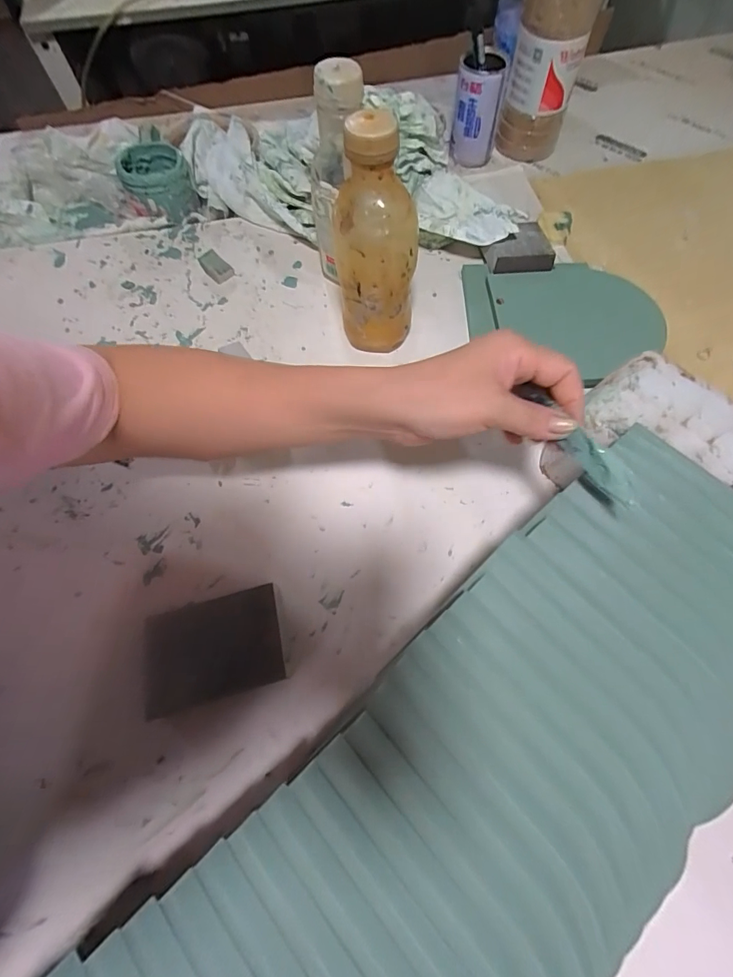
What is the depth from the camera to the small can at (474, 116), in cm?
61.8
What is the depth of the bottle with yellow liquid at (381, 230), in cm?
39.7
